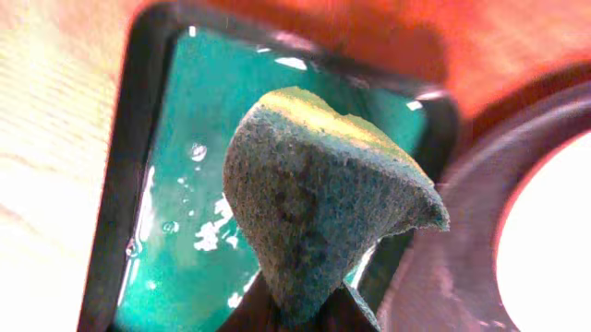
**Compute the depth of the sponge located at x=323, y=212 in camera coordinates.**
6.8cm

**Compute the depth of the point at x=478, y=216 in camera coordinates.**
21.4cm

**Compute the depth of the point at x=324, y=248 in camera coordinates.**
7.0cm

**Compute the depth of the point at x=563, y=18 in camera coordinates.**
18.9cm

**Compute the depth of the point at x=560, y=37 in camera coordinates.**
19.2cm

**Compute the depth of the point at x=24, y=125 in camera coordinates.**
21.4cm

